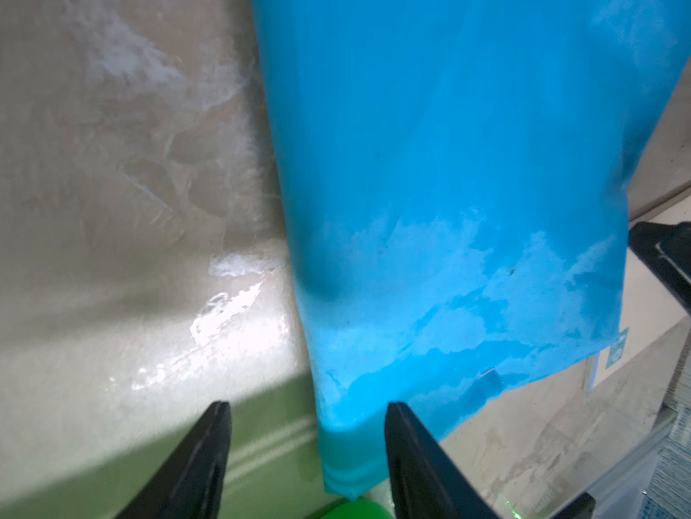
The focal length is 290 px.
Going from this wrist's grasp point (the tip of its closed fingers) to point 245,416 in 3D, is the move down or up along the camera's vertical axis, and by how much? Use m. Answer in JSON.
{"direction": "down", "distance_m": 0.022}

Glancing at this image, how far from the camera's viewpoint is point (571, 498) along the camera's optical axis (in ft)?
1.311

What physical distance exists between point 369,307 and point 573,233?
12.3 cm

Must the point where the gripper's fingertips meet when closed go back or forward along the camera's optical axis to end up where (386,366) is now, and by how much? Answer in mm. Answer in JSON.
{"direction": "forward", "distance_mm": 46}

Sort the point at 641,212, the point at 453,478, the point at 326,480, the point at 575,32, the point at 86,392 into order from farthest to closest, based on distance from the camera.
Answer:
the point at 641,212, the point at 326,480, the point at 575,32, the point at 86,392, the point at 453,478

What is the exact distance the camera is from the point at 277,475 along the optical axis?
0.515 ft

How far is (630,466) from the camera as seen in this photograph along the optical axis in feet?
1.523

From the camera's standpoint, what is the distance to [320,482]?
175mm

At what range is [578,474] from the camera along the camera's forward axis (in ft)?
1.257

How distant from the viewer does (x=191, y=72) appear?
0.088 metres

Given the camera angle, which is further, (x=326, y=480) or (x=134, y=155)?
(x=326, y=480)

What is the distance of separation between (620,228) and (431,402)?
0.147m

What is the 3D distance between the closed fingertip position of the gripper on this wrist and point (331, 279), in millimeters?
45

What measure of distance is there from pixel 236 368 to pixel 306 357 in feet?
0.109

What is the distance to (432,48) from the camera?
0.101 metres

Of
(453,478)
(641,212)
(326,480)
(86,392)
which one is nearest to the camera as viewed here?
(453,478)

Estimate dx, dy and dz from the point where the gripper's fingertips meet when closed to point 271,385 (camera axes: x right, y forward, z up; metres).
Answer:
(-0.026, 0.041, -0.008)

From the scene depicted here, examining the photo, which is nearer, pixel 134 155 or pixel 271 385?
pixel 134 155

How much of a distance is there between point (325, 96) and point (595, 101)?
13.3cm

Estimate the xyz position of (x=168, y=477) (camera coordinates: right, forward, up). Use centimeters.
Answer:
(-3.9, 6.1, -4.5)

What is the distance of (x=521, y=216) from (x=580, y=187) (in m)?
0.042

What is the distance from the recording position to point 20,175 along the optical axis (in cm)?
7.4

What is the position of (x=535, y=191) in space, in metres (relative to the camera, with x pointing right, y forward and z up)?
(0.087, 0.144, 0.030)

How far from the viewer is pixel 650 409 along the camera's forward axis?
17.10 inches

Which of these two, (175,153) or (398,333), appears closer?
(175,153)

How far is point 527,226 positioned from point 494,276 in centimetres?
2.7

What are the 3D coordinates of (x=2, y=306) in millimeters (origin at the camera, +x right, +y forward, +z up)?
(-109, 80, -14)
